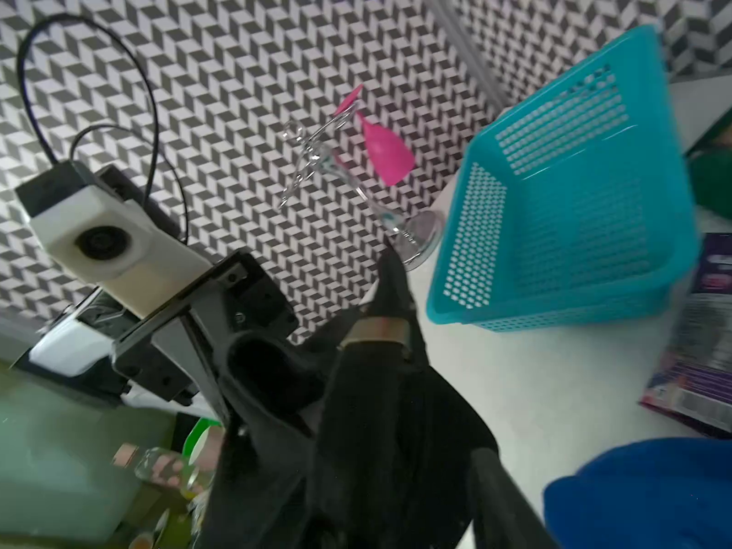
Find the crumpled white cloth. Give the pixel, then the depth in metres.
I don't see a crumpled white cloth.
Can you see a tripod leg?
No
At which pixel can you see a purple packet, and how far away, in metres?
(728,333), 0.228 m
